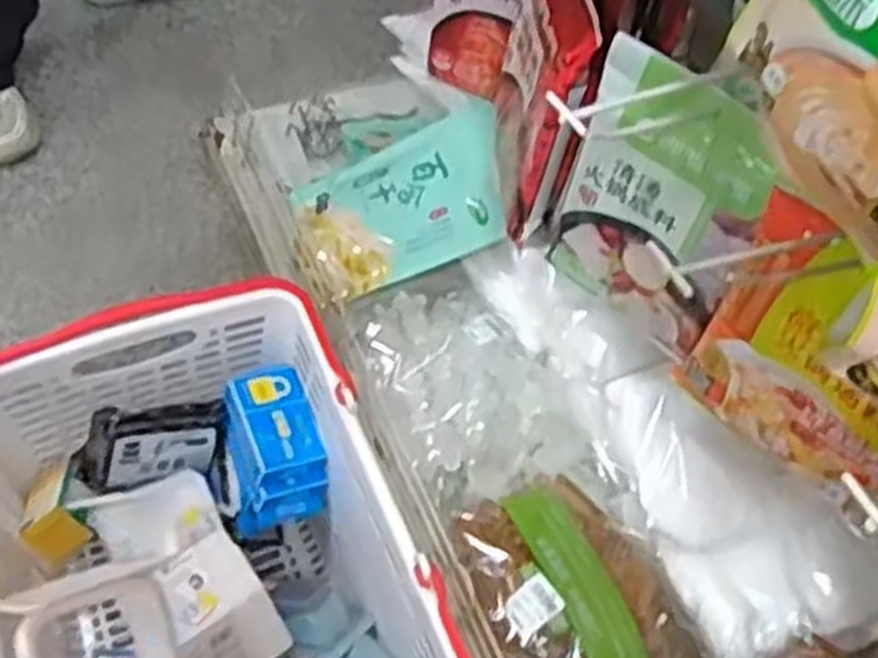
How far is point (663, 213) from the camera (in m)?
0.68
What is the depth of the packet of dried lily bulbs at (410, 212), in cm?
95.0
